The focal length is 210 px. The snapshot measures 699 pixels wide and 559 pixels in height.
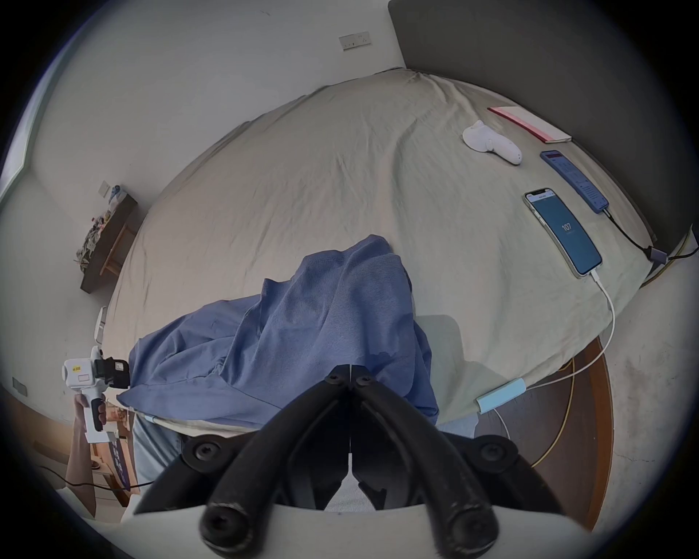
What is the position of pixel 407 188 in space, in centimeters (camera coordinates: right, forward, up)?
(8.8, 28.6, 13.8)

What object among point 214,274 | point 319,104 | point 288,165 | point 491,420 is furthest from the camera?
point 319,104

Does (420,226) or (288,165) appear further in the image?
(288,165)

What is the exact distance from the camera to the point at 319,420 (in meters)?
0.07

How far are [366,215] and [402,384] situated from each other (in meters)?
0.22

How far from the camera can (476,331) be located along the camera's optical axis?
0.17 m

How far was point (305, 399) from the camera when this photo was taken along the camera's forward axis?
2.91 inches

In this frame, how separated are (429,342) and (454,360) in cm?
3.1

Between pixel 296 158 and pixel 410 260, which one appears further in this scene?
pixel 296 158

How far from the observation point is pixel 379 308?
16.3 centimetres

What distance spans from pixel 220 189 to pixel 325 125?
37.2 centimetres

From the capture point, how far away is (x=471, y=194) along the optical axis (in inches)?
9.84

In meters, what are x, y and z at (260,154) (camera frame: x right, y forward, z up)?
(-0.284, 0.545, 0.402)

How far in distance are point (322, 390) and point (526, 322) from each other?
210 millimetres

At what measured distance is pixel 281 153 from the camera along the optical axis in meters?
0.49

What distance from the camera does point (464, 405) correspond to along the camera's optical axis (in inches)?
5.82

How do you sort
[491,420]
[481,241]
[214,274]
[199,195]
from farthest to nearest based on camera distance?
1. [199,195]
2. [214,274]
3. [481,241]
4. [491,420]

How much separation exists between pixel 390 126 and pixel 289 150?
272mm

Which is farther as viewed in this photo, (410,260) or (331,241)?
(331,241)

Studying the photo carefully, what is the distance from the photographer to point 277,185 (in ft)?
1.31

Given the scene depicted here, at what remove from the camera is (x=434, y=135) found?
0.34 m

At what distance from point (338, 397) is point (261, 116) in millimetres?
1448

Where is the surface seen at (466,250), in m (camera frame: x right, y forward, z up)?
(0.136, 0.216, 0.034)
